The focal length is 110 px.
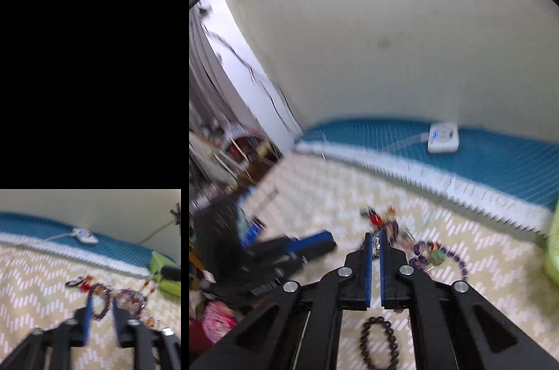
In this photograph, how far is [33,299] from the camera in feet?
0.484

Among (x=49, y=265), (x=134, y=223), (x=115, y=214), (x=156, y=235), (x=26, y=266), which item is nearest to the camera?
(x=26, y=266)

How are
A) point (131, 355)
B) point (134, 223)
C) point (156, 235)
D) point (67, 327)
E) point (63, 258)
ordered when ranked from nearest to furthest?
point (67, 327) → point (131, 355) → point (63, 258) → point (134, 223) → point (156, 235)

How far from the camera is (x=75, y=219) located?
34.7 cm

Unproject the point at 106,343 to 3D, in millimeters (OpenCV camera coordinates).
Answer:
(20, 90, 140)

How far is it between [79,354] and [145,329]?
0.313 feet

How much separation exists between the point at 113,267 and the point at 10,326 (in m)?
0.250

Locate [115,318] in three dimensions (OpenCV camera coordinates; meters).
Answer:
(0.019, 0.030, 0.083)

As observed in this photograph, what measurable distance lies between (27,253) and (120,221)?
334 millimetres

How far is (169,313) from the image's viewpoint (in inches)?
8.90

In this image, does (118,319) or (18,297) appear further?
(18,297)

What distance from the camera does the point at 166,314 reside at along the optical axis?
22.0 centimetres

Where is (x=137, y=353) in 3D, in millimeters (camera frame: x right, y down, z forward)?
(24, 40, 47)

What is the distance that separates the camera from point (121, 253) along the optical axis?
0.362 metres

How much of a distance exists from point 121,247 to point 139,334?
385 mm

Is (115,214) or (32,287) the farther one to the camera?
(115,214)

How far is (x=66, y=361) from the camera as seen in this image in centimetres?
4.8

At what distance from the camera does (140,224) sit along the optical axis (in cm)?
38.9

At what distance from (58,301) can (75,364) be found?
9.3cm

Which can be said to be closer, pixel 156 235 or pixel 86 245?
pixel 86 245

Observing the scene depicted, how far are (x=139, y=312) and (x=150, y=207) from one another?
39.7cm

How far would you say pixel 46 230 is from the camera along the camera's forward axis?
0.996 feet

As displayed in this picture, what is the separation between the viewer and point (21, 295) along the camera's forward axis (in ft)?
0.471
